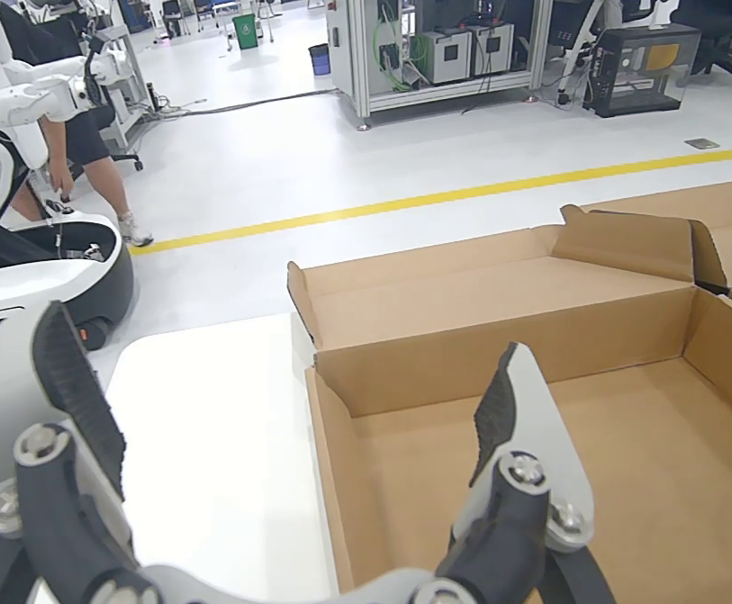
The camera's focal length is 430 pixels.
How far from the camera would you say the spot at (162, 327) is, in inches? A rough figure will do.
60 inches
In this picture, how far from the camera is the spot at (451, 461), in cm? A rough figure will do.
33 centimeters
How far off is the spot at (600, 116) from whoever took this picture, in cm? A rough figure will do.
281 centimeters
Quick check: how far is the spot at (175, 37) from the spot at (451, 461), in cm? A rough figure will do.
708 centimeters
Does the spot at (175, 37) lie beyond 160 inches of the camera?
yes
